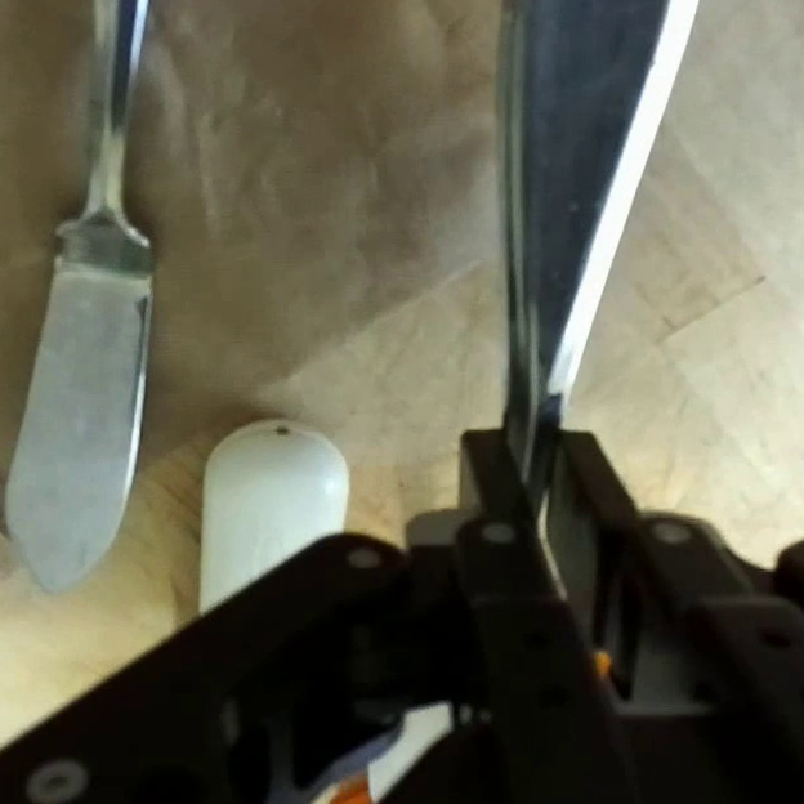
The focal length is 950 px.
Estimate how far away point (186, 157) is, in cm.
15.6
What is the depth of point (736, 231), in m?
0.17
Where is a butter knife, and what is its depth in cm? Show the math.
Pixel: (80, 407)
Edges: (56, 253), (154, 269)
Size in pixels = sqrt((154 - 56)**2 + (269 - 253)**2) = 99 px
Physical size ~ 1.7 cm
Distance from the camera = focal length * physical size / size in pixels = 950 * 1.7 / 99 = 16.3 cm
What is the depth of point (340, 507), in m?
0.19
